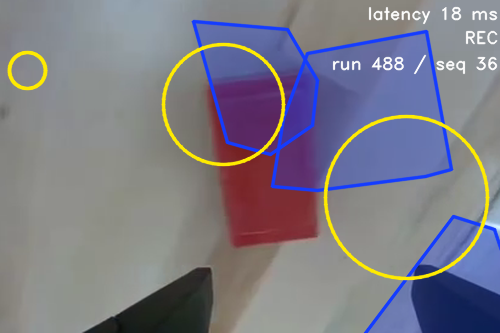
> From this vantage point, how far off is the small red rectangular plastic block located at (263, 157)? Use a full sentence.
Seen from the camera, the small red rectangular plastic block located at (263, 157) lies at a depth of 0.146m.
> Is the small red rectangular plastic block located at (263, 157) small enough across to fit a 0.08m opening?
Yes
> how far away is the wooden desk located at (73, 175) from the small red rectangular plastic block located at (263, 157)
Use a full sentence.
The distance from the small red rectangular plastic block located at (263, 157) to the wooden desk located at (73, 175) is 0.075m.
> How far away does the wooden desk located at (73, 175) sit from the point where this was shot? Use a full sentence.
The distance from the camera to the wooden desk located at (73, 175) is 0.153m.
